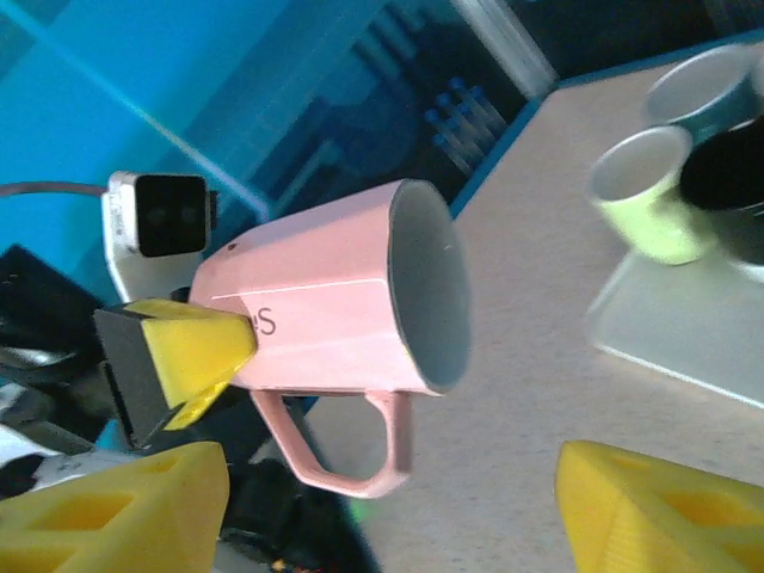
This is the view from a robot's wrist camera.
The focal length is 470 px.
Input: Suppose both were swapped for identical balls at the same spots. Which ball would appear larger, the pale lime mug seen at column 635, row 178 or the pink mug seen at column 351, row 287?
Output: the pink mug
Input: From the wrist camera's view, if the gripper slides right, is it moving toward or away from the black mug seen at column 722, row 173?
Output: toward
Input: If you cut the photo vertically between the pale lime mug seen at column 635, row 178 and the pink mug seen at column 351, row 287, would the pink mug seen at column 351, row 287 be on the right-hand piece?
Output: no
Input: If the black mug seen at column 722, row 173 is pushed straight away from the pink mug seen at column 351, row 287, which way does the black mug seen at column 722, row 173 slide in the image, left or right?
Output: right
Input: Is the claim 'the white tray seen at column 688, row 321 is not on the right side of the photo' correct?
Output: no
